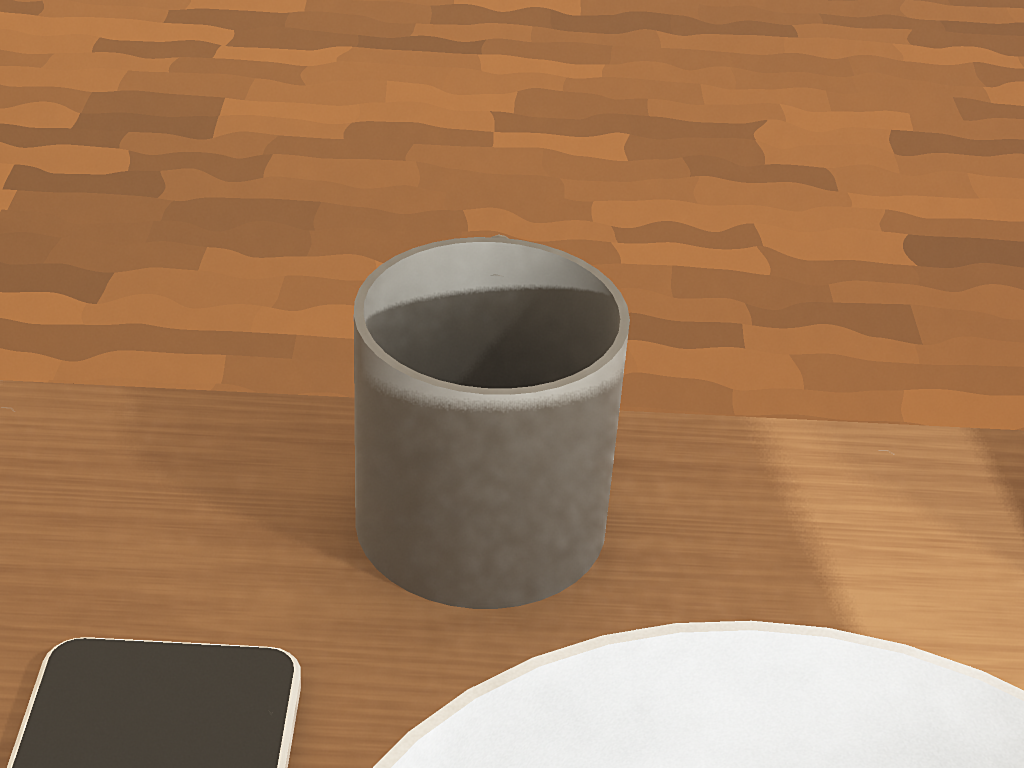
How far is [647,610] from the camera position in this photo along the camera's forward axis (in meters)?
0.537

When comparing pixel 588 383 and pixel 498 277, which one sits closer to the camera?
pixel 588 383

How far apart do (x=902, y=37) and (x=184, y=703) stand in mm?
2151

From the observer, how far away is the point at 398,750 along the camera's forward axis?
0.338 m

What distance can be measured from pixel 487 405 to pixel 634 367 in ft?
4.154

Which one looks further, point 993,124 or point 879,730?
point 993,124

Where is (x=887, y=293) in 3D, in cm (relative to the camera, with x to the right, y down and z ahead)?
(43.0, -10.4, 188.1)

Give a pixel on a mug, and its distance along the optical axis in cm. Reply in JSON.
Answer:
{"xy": [486, 455], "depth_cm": 49.5}

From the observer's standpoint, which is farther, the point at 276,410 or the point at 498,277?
the point at 276,410

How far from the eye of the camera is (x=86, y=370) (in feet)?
5.539

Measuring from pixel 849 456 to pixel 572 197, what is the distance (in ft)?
4.703

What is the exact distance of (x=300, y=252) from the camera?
1.886 metres

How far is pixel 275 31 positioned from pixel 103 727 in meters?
1.973

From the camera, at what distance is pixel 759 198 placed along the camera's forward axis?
2.037 metres

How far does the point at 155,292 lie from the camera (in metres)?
1.807

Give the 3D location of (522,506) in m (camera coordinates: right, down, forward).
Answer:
(0.003, 0.038, 0.509)

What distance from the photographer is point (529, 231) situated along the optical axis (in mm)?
1948

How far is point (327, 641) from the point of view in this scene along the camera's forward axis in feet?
1.702
